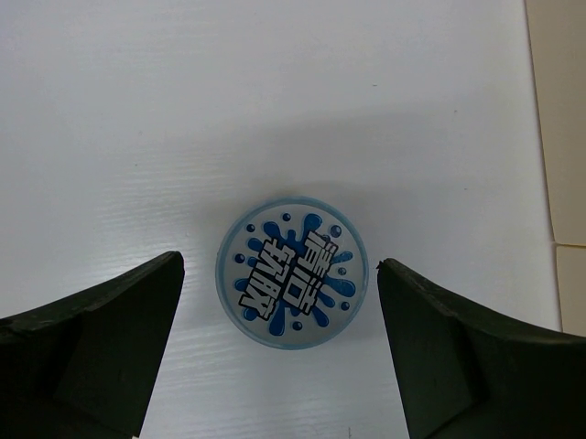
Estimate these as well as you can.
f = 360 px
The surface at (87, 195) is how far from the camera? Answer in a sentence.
It's 207 mm away.
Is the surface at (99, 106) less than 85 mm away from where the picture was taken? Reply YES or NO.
NO
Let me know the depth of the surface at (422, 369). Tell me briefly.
Depth: 97 mm.
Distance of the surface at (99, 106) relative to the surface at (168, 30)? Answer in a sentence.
I get 60 mm.
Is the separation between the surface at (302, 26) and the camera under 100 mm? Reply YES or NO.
NO
